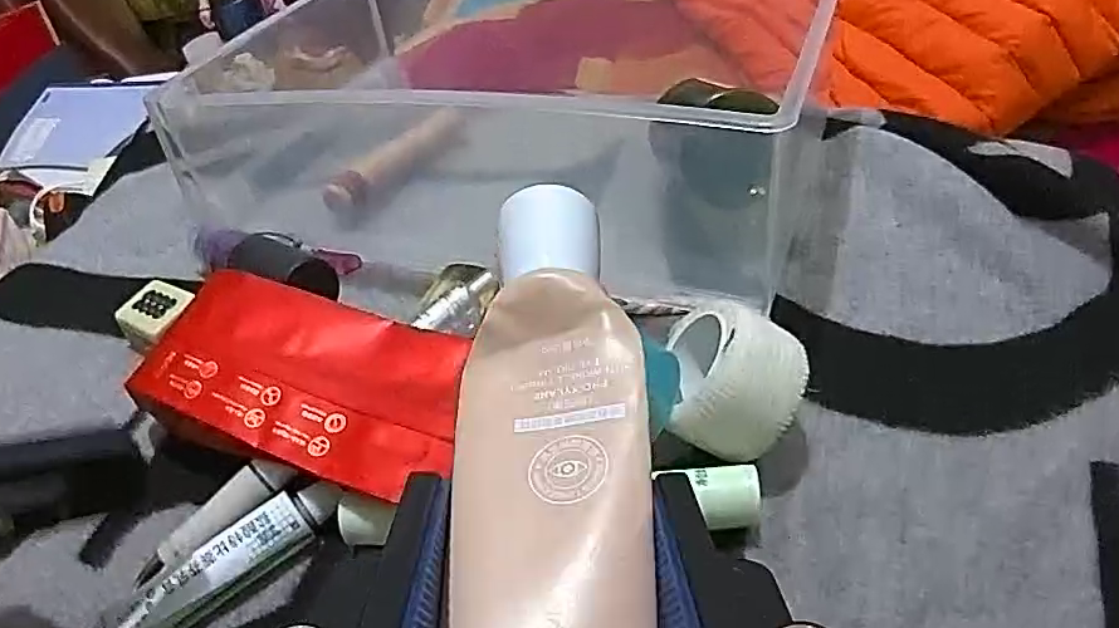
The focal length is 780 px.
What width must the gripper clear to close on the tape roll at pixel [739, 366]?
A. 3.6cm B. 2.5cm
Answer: A.
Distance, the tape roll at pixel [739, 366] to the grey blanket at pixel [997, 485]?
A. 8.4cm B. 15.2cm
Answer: A.
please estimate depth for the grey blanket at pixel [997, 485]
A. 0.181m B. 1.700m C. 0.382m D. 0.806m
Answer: A.
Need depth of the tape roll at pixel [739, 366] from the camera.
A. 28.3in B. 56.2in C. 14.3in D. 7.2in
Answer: D.
